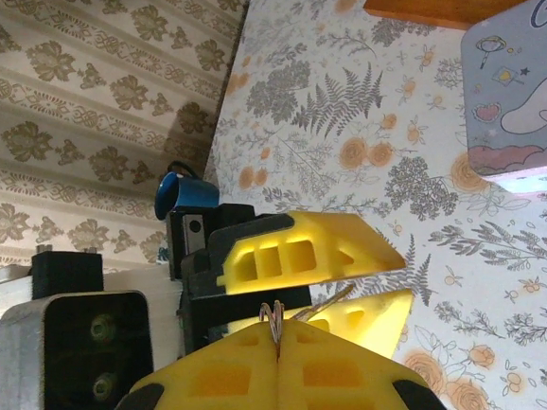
farther from lens, the spot at pixel x=331, y=317 or the spot at pixel x=417, y=153	The spot at pixel x=417, y=153.
the spot at pixel x=331, y=317–the spot at pixel x=489, y=370 distance	0.261 meters.
range to the spot at pixel x=258, y=376	0.066 meters.
measured depth of the spot at pixel x=100, y=78	0.663 meters.
the spot at pixel x=490, y=226 distance from lens	0.323 meters.
the spot at pixel x=489, y=370 z distance from camera	0.301 meters.
